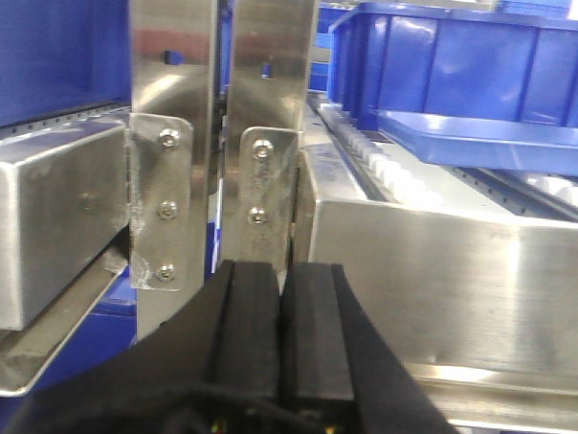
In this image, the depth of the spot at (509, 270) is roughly 8.1 in.
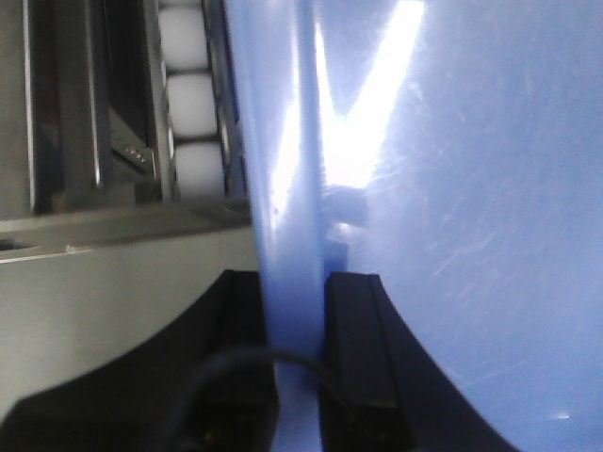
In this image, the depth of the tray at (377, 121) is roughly 5.8 in.
